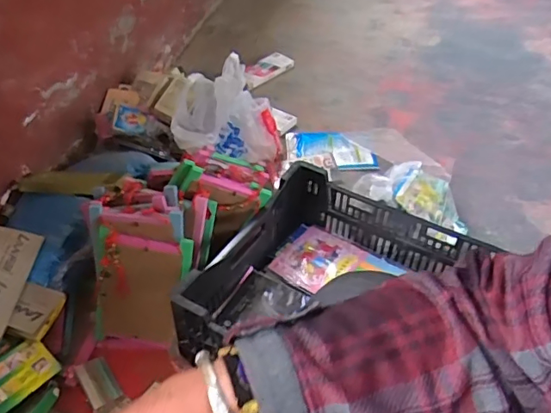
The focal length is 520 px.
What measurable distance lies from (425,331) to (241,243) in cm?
61.5

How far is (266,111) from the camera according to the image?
1.298 m

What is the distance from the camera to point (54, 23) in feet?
3.586

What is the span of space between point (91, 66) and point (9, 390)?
819mm

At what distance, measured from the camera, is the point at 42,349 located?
819mm

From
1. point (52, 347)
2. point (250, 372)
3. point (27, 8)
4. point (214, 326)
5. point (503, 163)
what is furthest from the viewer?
point (503, 163)

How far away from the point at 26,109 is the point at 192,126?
0.359m

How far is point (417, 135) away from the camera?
4.722 feet

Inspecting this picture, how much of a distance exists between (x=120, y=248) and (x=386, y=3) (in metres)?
1.683

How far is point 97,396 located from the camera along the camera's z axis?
0.849m

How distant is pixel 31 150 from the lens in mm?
1068

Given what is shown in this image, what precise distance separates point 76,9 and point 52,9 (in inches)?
3.72

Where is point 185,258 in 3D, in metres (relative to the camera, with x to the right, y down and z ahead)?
(-0.149, 0.085, 0.850)

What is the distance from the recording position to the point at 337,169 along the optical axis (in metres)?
1.288

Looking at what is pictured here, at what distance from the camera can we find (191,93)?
1.145 metres

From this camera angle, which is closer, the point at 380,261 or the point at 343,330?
the point at 343,330

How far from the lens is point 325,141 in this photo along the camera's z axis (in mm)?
1377

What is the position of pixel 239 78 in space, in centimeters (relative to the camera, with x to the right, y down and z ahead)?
(-7.6, -27.0, 108.9)

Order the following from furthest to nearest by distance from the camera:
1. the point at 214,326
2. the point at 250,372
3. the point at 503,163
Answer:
the point at 503,163 → the point at 214,326 → the point at 250,372

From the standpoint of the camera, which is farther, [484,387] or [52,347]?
[52,347]

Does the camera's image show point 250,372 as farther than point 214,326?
No

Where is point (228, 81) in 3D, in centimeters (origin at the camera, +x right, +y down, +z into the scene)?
(-10.3, -27.4, 112.5)

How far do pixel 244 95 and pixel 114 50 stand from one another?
41.9 cm
